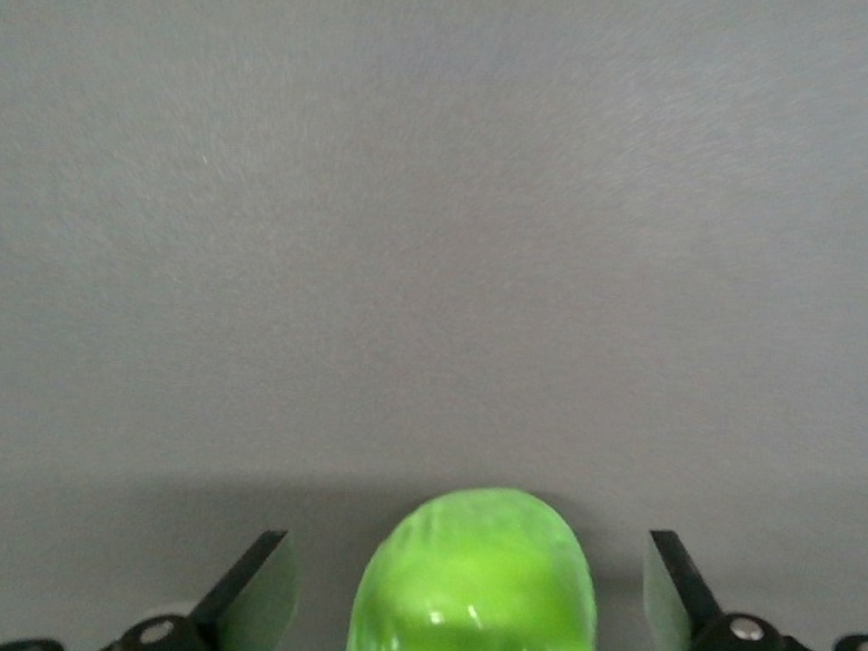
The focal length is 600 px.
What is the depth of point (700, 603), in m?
0.115
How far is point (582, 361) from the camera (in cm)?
20.0
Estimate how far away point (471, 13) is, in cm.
19.8
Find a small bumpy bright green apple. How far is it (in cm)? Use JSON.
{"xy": [474, 610], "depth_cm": 13.8}
